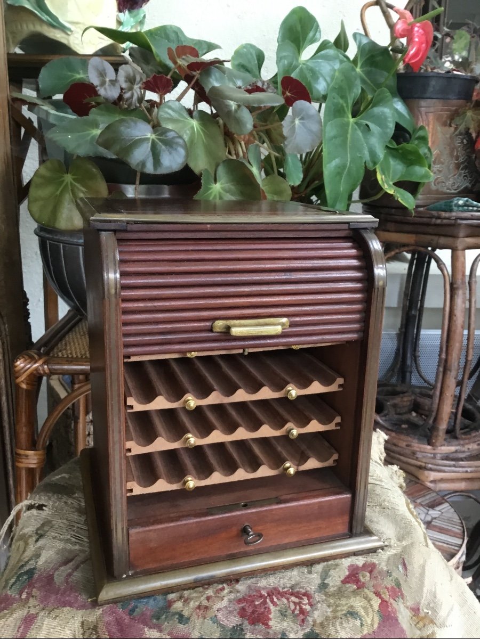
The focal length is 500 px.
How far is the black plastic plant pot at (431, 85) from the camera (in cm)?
113.1
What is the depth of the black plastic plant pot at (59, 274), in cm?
95.0
